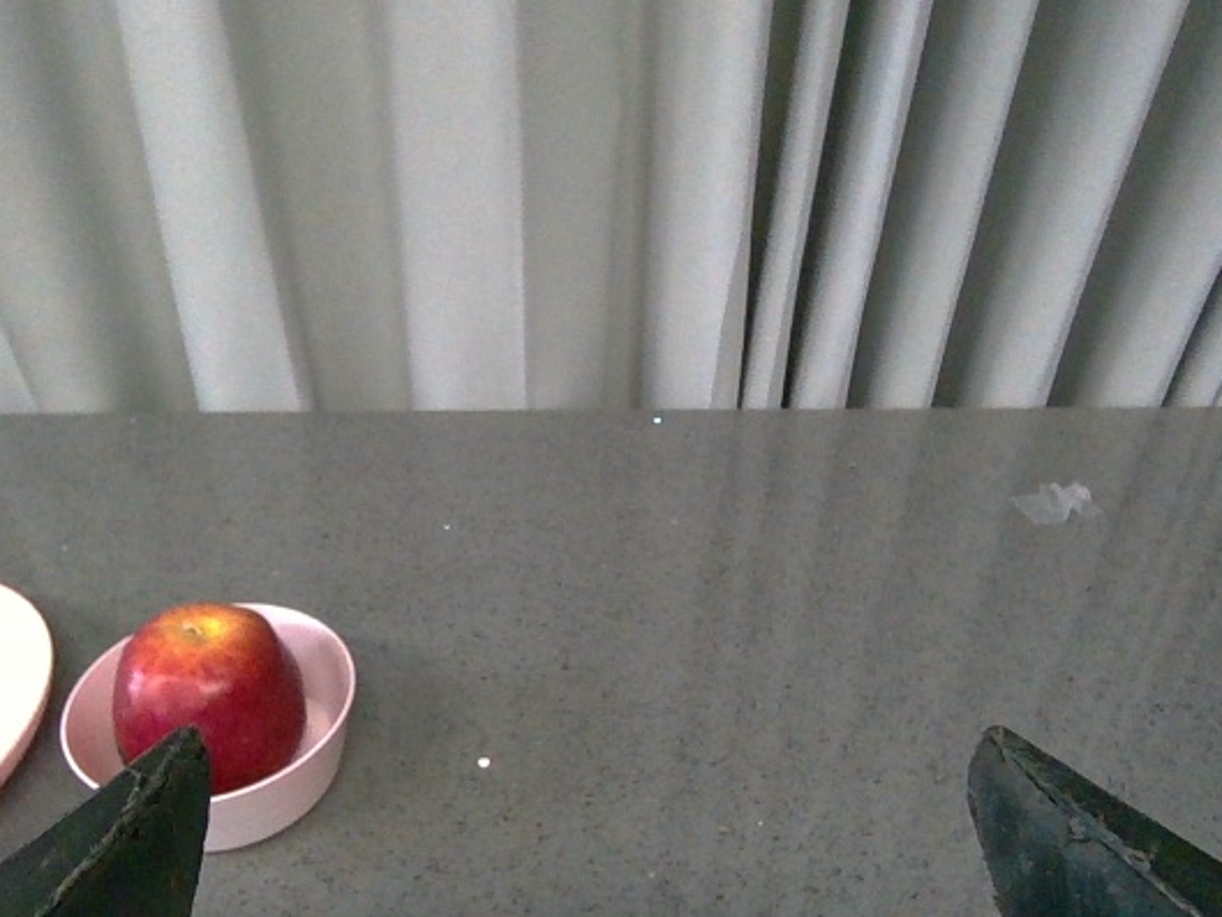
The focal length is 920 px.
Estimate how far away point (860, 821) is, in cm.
38.5
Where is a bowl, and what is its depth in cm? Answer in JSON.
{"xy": [248, 814], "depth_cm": 36.2}
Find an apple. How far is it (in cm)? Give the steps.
Location: (213, 668)
Edges: (114, 698), (303, 698)
Size in the image = 303 - 114 = 189 px
Actual size ≈ 7.4 cm
Depth = focal length × actual size / size in the image = 920 × 7.4 / 189 = 36.0 cm
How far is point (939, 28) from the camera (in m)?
0.56
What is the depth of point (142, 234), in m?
0.69
